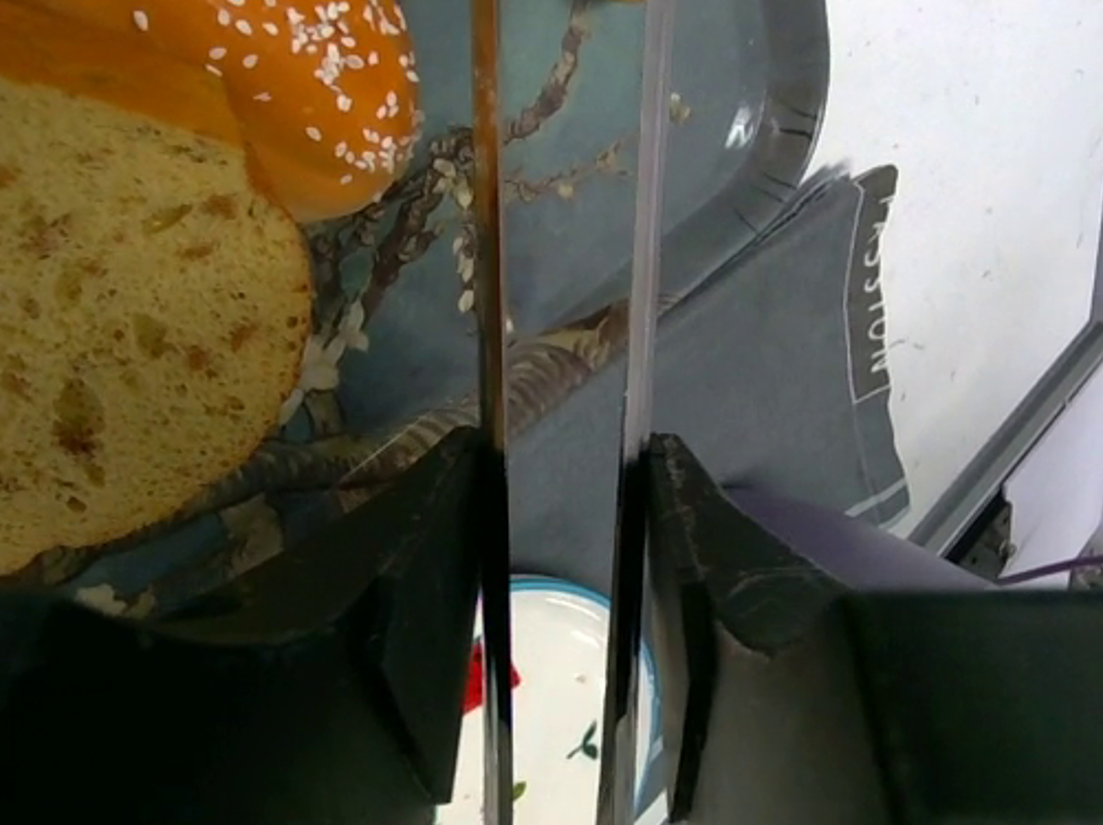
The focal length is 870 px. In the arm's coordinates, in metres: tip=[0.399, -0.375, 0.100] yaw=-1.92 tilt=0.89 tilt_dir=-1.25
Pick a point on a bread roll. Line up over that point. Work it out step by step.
Bread roll: at (113, 291)
Where the gripper would land: (346, 336)
Gap right in the image ~ -0.060 m
Gap up in the image ~ 0.038 m
Image right, in the arm's axes = (cos(yaw), sin(yaw)) = (cos(-1.92), sin(-1.92)) = (-0.342, -0.940)
Image up, in the arm's axes = (-sin(yaw), cos(yaw)) = (0.940, -0.342)
Move = gap right * image right + gap up * image up = -0.060 * (-0.342, -0.940) + 0.038 * (0.940, -0.342) = (0.056, 0.043) m
Target = tip + move = (0.399, -0.375) + (0.056, 0.043) = (0.455, -0.332) m
Length of the move = sqrt(0.056**2 + 0.043**2) = 0.071 m
Lined up to begin with (within 0.02 m)? 0.071 >= 0.02, so no
